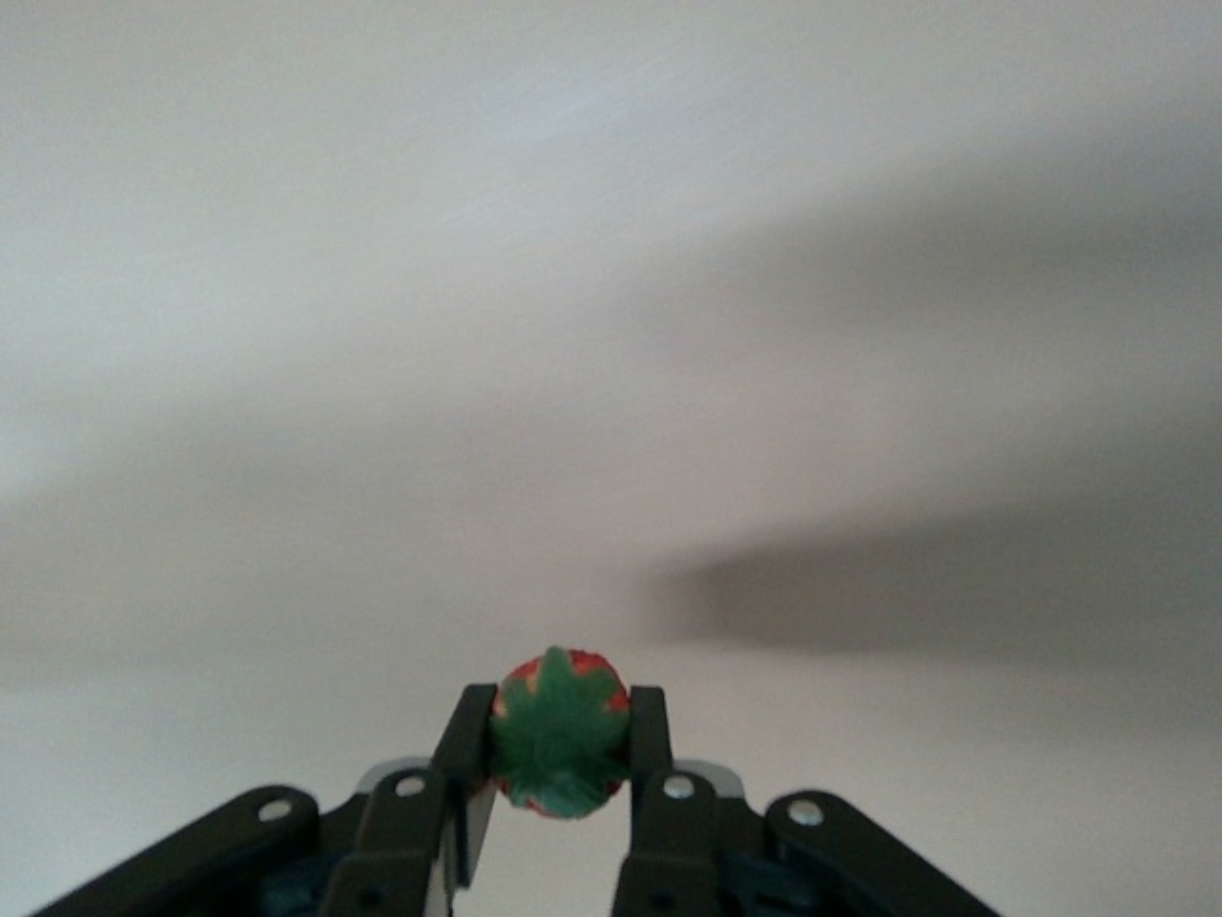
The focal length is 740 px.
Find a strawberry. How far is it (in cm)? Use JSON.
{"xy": [558, 721], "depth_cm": 13.6}
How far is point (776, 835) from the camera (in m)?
0.106
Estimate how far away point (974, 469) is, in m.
0.181
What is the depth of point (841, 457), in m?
0.189
